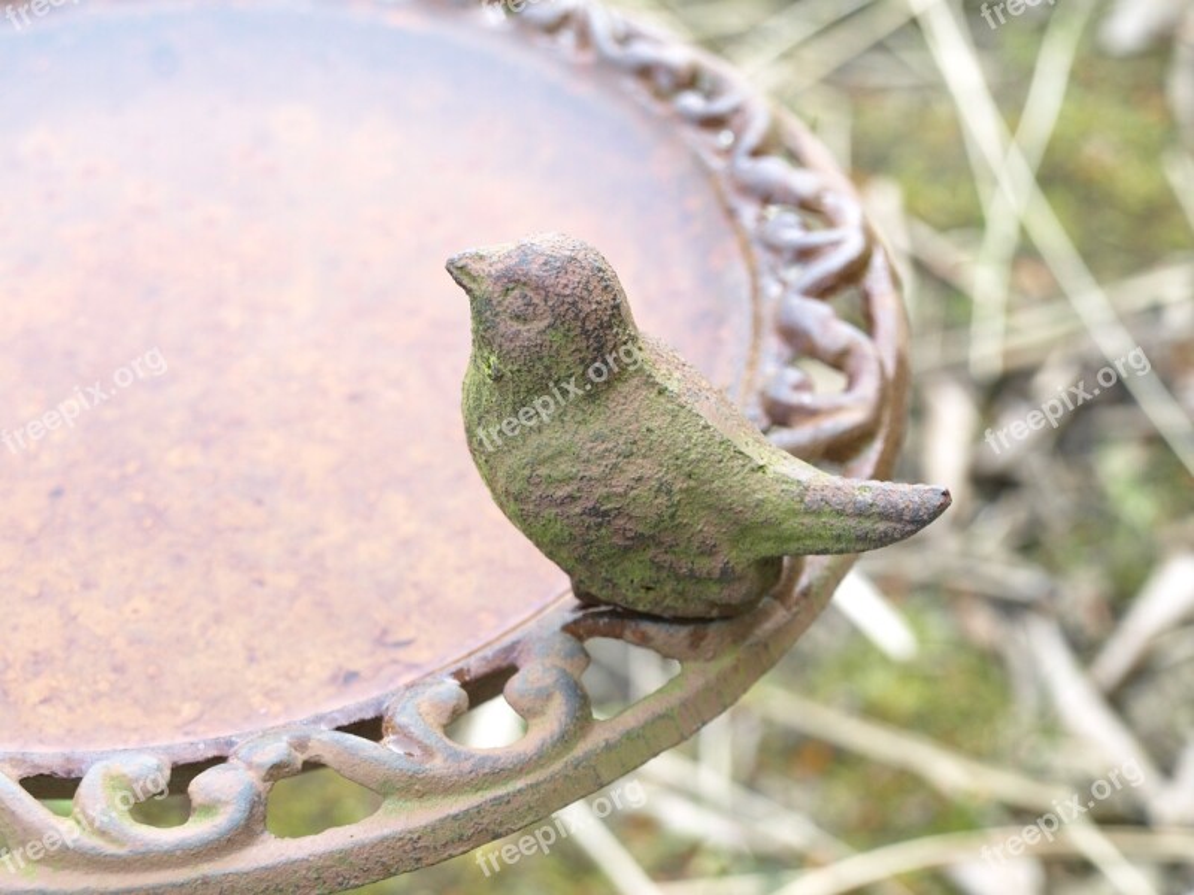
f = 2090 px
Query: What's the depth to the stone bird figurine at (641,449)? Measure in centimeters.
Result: approx. 34.8 cm
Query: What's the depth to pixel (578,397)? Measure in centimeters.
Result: approx. 34.6 cm
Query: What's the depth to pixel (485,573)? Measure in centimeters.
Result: approx. 40.3 cm
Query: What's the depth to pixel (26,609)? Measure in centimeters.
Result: approx. 39.0 cm
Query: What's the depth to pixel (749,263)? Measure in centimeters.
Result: approx. 46.1 cm
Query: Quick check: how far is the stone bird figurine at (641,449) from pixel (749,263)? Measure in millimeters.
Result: approx. 123 mm
